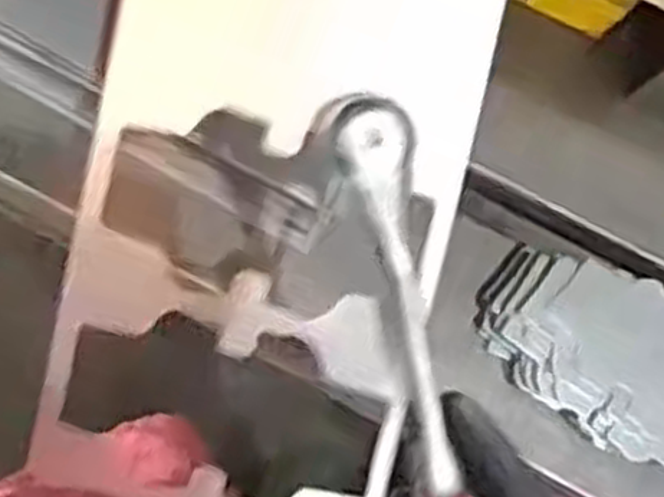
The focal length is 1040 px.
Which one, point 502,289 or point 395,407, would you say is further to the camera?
point 502,289

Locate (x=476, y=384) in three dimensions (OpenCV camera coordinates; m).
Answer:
(0.075, 0.071, 0.571)

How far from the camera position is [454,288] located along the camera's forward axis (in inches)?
22.25

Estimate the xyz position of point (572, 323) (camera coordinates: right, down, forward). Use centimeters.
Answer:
(11.7, 3.7, 53.7)

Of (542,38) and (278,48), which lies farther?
(542,38)

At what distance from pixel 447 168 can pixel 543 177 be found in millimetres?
267

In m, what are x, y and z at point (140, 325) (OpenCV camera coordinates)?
(-0.065, 0.026, 0.348)

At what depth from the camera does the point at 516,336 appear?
534 millimetres

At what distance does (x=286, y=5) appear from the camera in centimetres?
33.2

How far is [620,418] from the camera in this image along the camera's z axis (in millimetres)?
537

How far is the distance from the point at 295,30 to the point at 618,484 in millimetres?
340

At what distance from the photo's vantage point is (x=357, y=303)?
34.9 centimetres

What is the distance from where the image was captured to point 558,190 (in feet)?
1.972

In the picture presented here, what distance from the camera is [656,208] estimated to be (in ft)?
1.969

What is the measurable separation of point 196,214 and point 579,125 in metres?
0.222

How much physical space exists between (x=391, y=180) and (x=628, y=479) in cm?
30.8

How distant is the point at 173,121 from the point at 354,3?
7.0 cm

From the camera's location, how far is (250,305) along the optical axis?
35.0 centimetres

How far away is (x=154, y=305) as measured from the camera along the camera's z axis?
0.348m

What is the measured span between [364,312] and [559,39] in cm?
29.9

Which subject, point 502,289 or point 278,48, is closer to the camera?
point 278,48
